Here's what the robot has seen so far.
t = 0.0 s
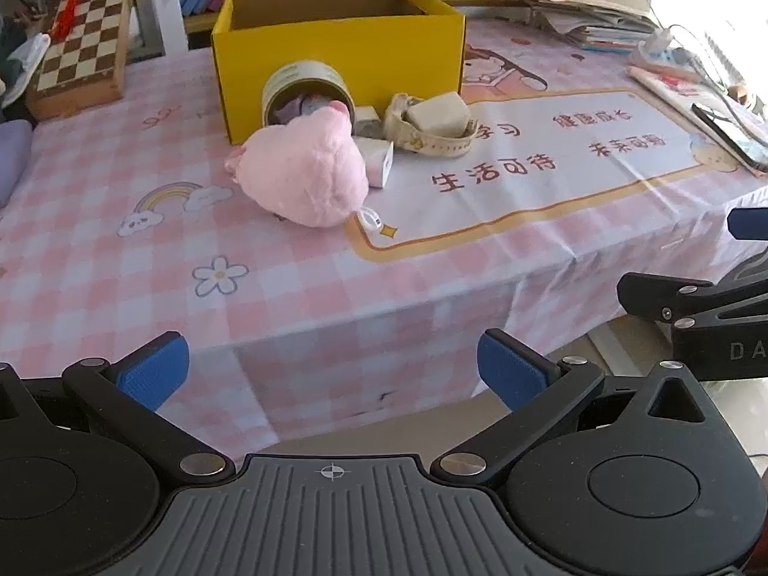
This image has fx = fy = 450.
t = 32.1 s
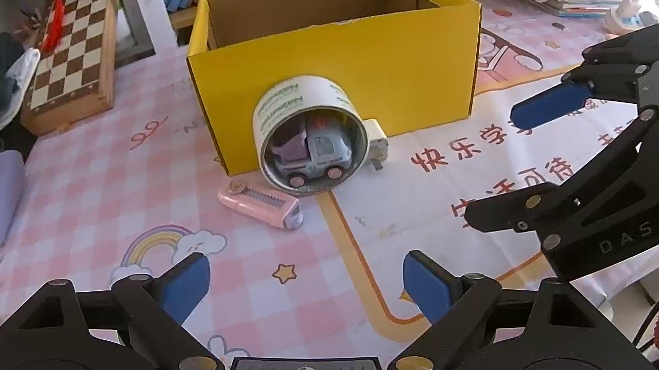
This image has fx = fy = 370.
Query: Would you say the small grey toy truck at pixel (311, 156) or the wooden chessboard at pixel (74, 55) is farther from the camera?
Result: wooden chessboard
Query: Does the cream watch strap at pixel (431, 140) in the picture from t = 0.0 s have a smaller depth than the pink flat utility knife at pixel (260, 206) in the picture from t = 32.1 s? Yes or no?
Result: no
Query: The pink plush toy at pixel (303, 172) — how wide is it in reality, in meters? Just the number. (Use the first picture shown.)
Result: 0.088
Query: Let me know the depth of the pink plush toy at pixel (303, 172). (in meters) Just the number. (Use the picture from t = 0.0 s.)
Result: 0.293
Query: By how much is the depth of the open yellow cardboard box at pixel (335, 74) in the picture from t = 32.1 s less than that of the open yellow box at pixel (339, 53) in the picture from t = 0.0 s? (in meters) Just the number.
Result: 0.104
